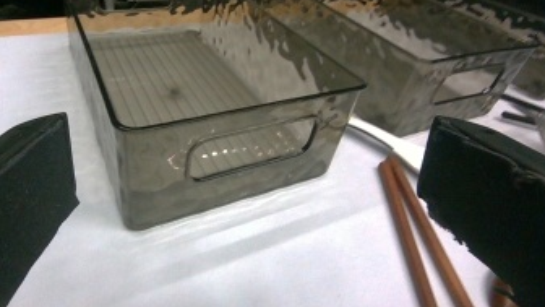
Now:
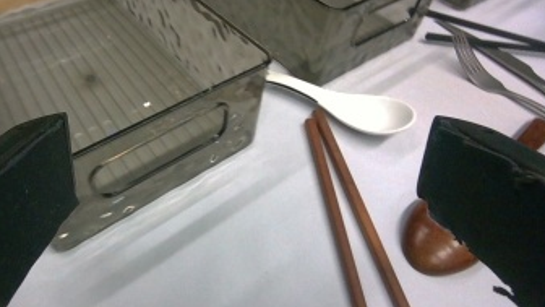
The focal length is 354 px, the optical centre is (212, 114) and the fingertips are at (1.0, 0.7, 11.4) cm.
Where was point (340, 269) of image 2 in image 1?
out of view
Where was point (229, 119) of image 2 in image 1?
[316, 135]
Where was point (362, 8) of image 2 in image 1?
[448, 66]
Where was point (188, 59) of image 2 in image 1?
[269, 89]
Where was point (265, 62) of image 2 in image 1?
[358, 87]
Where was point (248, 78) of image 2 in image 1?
[340, 97]
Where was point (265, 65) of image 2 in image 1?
[358, 89]
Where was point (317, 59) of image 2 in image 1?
[394, 112]
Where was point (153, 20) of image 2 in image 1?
[237, 55]
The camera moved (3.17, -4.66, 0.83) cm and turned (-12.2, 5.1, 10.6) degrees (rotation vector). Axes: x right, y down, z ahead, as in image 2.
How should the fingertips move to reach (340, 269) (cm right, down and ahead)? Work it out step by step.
Match in image 1: out of view, so can't triangulate
Estimated depth ≈ 19.9 cm
Right of the camera = (x - centre x) * depth / focal length = (340 - 212) * 19.9 / 354 = 7.2 cm
Down from the camera = (y - centre y) * depth / focal length = (269 - 114) * 19.9 / 354 = 8.7 cm
From the fingertips = (right, down, depth) - fingertips = (7.2, 8.7, 19.9) - (1.0, 0.7, 11.4) = (6.2, 8.0, 8.5) cm
Between the fingers? no
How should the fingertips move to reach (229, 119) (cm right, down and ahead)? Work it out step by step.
Match in image 1: (316, 135)
Lens distortion: small
With the camera's turn undone = (316, 135) rotated by (12.2, -5.1, -10.6) degrees = (279, 43)
Disparity in y = 43 - 119 = -76 px
Pixels from centre = 43 - 114 = -71 px
Depth = (focal length * move down - pixels from centre * move ahead) / disparity = (354 * (-4.66) - (-71) * 0.83) / (-76) = (-1649.64 - (-58.93)) / (-76) = -1590.71 / (-76) = 20.9 cm
Right of the camera = (x - centre x) * depth / focal length = (229 - 212) * 20.9 / 354 = 1.0 cm
Down from the camera = (y - centre y) * depth / focal length = (119 - 114) * 20.9 / 354 = 0.3 cm
From the fingertips = (right, down, depth) - fingertips = (1.0, 0.3, 20.9) - (1.0, 0.7, 11.4) = (0.0, -0.4, 9.5) cm
Between the fingers? no
